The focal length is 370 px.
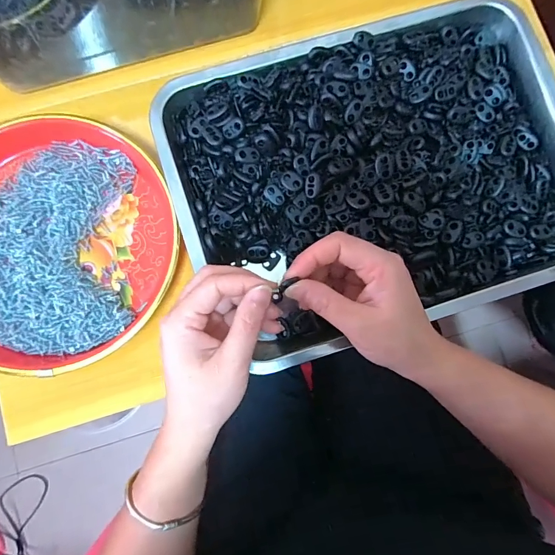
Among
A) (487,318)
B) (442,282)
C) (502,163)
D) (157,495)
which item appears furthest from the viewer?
(487,318)

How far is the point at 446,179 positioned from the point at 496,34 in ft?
0.60

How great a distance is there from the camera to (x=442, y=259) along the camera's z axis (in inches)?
12.17

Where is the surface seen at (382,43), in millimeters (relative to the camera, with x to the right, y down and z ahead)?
(95, -214, 349)

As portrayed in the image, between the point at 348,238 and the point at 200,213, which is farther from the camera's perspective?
the point at 200,213

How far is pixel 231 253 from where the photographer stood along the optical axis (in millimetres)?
333

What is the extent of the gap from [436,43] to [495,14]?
6.7cm

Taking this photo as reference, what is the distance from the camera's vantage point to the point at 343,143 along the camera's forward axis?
32.2cm

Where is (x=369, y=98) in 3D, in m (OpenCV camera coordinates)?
(0.080, -0.156, 0.332)

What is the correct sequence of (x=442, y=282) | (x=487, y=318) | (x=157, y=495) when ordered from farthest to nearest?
1. (x=487, y=318)
2. (x=442, y=282)
3. (x=157, y=495)

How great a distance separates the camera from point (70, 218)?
1.092 ft

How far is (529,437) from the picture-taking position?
261mm

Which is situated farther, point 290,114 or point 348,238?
point 290,114

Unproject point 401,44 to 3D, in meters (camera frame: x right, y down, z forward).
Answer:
(0.114, -0.215, 0.353)

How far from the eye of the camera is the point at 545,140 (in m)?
0.36

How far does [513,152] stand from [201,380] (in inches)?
13.74

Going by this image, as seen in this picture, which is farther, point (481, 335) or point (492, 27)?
point (481, 335)

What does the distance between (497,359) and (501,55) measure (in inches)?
28.44

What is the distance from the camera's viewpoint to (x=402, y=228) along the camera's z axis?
304 mm

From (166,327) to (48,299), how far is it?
15.0 cm

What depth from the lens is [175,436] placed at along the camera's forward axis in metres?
0.23

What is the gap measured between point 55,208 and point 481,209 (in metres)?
0.38

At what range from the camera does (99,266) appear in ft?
1.09
